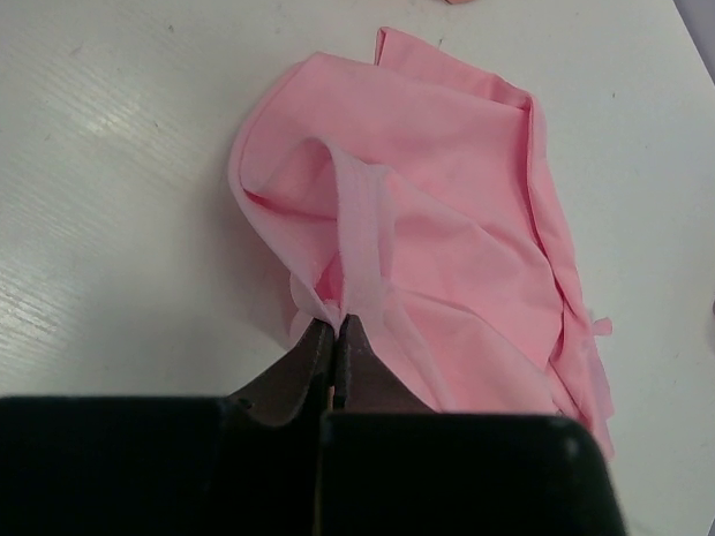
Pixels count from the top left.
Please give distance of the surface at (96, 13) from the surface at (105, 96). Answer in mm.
about 44 millimetres

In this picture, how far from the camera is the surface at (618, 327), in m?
about 0.51 metres

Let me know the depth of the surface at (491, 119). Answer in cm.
about 37 centimetres

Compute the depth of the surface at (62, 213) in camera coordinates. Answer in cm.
about 25 centimetres

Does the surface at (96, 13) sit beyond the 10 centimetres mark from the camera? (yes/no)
yes

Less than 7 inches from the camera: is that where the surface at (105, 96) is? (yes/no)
no

